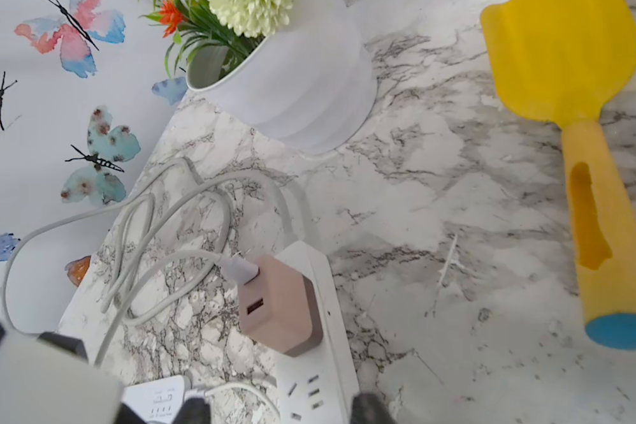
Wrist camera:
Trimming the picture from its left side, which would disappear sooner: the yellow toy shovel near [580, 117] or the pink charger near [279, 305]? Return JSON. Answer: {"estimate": "the pink charger"}
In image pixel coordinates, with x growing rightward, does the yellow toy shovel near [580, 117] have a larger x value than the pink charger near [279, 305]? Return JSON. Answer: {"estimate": "yes"}
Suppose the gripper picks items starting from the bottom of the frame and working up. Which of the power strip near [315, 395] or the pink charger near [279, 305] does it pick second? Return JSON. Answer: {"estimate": "the pink charger"}
